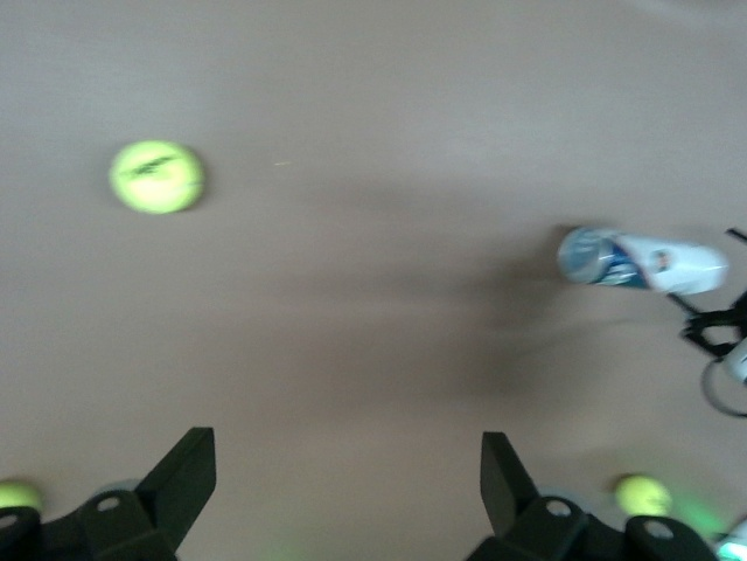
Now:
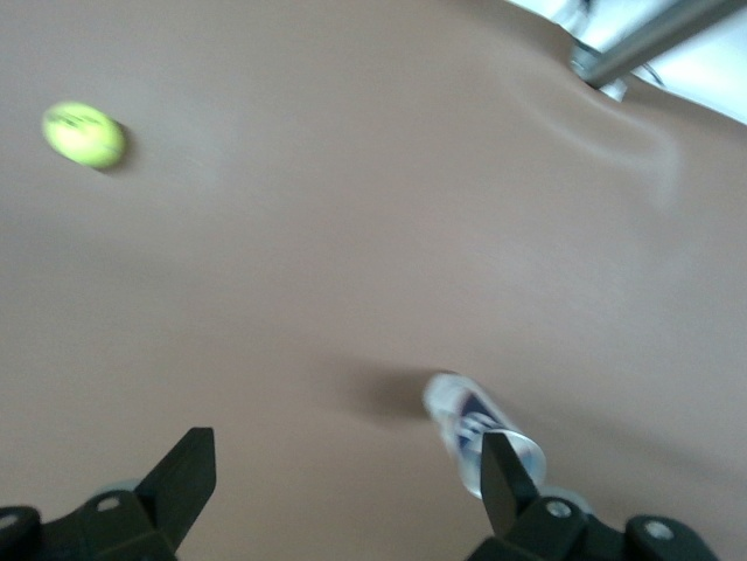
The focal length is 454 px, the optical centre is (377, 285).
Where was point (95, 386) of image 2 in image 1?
[253, 428]
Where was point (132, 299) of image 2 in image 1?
[262, 334]
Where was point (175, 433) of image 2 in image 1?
[344, 439]
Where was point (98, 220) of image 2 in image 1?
[196, 265]
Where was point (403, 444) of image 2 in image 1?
[549, 369]
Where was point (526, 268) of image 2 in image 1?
[634, 167]
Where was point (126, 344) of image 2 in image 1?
[270, 378]
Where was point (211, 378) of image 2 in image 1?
[364, 378]
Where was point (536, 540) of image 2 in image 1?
on the gripper
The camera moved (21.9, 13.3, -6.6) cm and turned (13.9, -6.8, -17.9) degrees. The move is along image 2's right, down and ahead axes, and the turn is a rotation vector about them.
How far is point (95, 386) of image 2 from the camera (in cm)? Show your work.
Match in image 1: (253, 428)
Lens distortion: small
Corrected for the turn = (253, 428) rotated by (-13.9, 6.8, 17.9) degrees = (241, 511)
Disparity in x = 241 - 95 = 146 px
Pixels from centre = 241 - 377 = -136 px
Depth = (focal length * move right - pixels from centre * move ahead) / disparity = (454 * 21.9 - (-136) * (-6.6)) / 146 = (9942.6 - 897.6) / 146 = 9045 / 146 = 62.0 cm
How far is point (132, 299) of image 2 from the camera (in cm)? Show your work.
Match in image 1: (262, 334)
Lens distortion: small
Corrected for the turn = (262, 334) rotated by (-13.9, 6.8, 17.9) degrees = (286, 415)
Disparity in x = 286 - 132 = 154 px
Pixels from centre = 286 - 377 = -91 px
Depth = (focal length * move right - pixels from centre * move ahead) / disparity = (454 * 21.9 - (-91) * (-6.6)) / 154 = (9942.6 - 600.6) / 154 = 9342 / 154 = 60.7 cm
